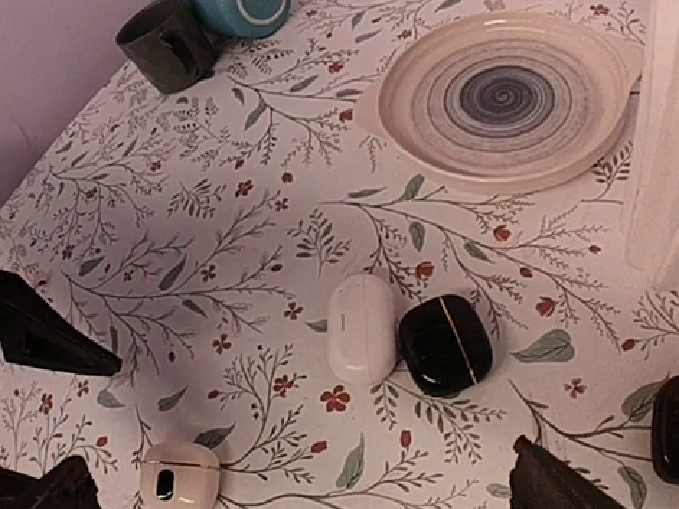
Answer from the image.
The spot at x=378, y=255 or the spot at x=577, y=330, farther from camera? the spot at x=378, y=255
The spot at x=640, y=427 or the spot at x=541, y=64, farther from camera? the spot at x=541, y=64
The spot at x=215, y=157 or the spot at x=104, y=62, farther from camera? the spot at x=104, y=62
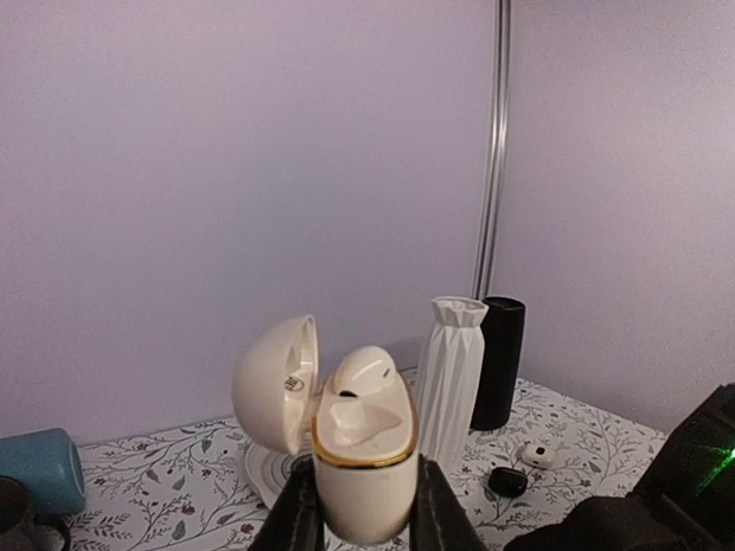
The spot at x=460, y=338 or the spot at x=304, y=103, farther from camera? the spot at x=304, y=103
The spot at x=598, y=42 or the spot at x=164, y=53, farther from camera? the spot at x=598, y=42
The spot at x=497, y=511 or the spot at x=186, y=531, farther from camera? the spot at x=497, y=511
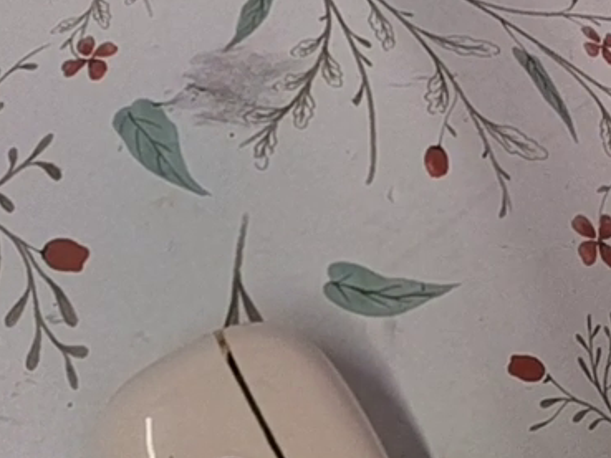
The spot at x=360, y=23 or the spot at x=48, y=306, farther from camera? the spot at x=360, y=23
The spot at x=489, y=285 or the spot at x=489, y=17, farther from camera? the spot at x=489, y=17
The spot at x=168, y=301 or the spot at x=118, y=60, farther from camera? the spot at x=118, y=60
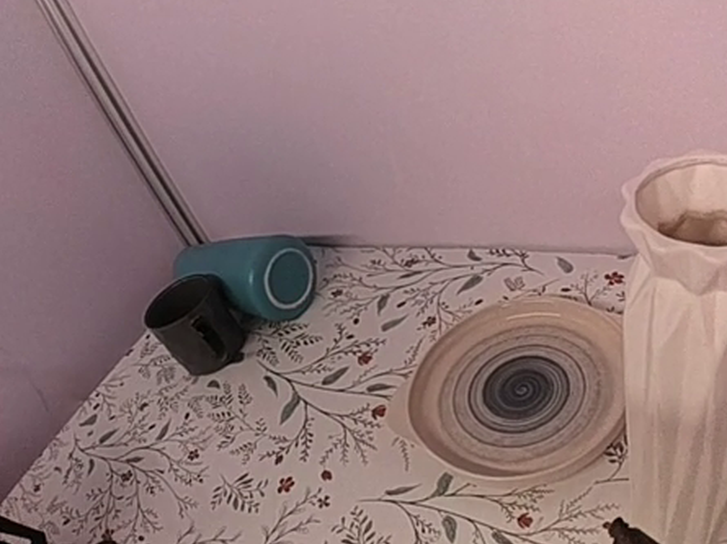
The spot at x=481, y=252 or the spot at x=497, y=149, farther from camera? the spot at x=481, y=252
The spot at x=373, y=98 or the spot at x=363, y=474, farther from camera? the spot at x=373, y=98
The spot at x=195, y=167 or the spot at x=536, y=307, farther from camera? the spot at x=195, y=167
